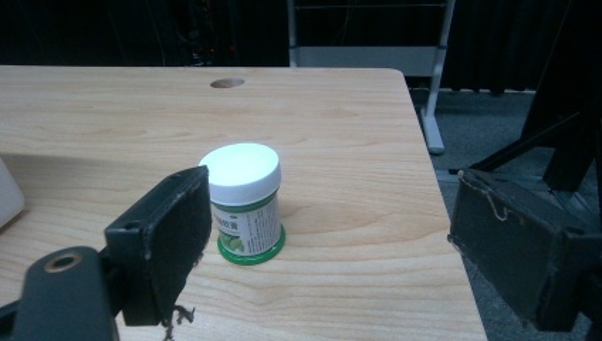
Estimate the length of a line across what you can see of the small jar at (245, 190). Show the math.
Real size ≈ 6.5 cm
Edge pixels: (235, 145), (261, 261)
Size in the image = √((261 − 235)² + (261 − 145)²) = 119 px
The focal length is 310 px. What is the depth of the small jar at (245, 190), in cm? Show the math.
Distance from the camera = focal length × real size ÷ size in the image = 310 × 6.5 ÷ 119 = 16.9 cm
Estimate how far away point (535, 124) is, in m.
1.14
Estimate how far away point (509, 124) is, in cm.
157.7
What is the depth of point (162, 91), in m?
0.42
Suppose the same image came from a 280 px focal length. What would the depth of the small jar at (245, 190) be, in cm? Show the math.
Distance from the camera = focal length × real size ÷ size in the image = 280 × 6.5 ÷ 119 = 15.3 cm
